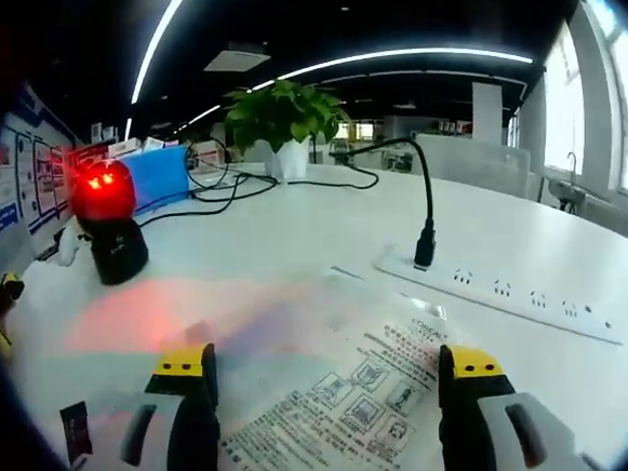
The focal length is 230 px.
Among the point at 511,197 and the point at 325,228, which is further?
the point at 511,197

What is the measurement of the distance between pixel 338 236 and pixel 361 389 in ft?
0.67

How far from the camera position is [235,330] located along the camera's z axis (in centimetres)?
13.7

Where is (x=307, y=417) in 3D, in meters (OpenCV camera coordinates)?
(-0.005, 0.081, 0.079)

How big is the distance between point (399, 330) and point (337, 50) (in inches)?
170.55

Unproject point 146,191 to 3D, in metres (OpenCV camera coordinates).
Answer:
(-0.419, -0.109, 0.450)

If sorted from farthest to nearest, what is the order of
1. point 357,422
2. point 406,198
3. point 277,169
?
point 277,169 > point 406,198 > point 357,422

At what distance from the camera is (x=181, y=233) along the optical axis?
318 millimetres

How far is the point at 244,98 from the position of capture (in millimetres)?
529

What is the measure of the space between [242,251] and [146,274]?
0.12m

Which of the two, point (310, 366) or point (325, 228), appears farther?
point (325, 228)

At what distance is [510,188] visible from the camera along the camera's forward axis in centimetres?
53.5

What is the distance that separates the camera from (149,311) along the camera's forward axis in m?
0.16

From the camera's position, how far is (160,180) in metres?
0.47

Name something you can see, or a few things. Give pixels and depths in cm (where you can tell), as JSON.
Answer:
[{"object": "printed sheet", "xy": [350, 405], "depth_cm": 8.2}, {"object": "black plug", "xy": [424, 244], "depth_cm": 19.2}, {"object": "white power strip", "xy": [497, 292], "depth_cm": 15.0}, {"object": "black scanner", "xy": [107, 226]}, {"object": "potted plant", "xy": [281, 118], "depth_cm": 54.8}, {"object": "small dark card", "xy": [76, 431]}]

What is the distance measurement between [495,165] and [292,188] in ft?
2.19

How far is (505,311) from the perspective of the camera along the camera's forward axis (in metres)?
0.13

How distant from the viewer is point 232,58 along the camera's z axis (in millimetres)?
2822
